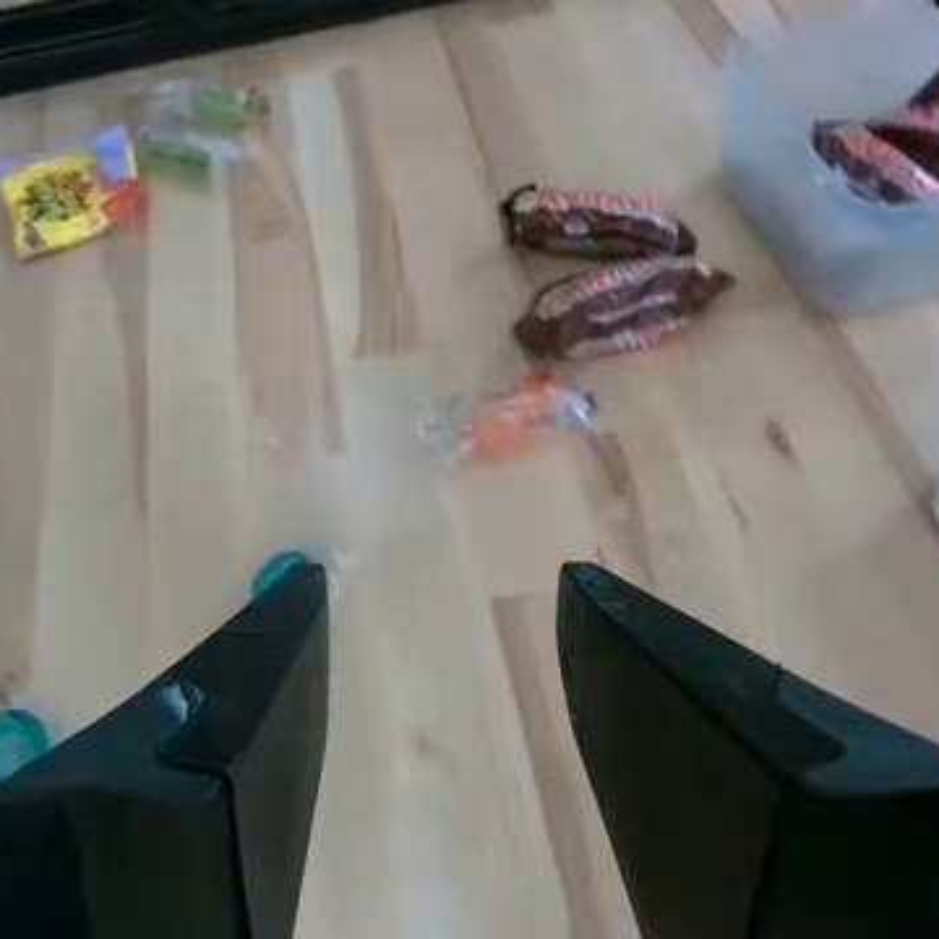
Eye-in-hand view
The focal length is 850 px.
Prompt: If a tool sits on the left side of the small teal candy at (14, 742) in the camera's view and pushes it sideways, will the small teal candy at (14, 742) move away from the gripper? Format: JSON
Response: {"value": "no"}

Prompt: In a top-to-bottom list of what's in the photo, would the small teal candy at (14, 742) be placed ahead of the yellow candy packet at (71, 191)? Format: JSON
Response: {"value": "no"}

